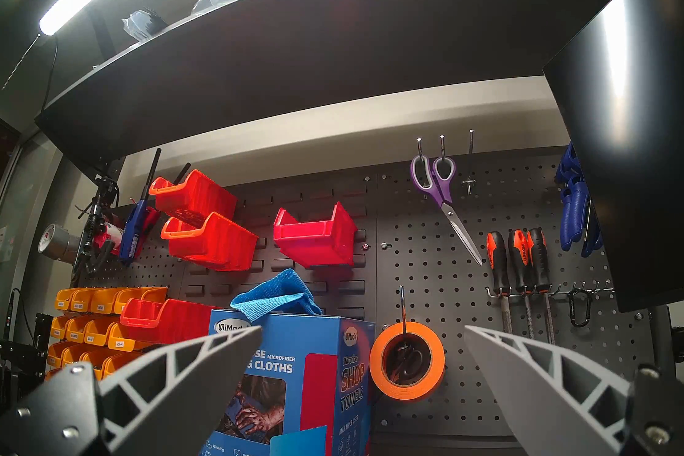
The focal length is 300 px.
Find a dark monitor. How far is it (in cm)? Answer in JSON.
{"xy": [629, 96], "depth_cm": 26.8}
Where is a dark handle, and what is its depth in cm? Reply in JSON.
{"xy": [496, 247], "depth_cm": 47.8}
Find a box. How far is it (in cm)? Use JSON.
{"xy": [285, 455], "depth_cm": 30.3}
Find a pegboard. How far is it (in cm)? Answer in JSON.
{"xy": [515, 192], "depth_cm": 53.6}
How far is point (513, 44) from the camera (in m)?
0.525
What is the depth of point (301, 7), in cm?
47.2
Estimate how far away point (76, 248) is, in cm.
70.9
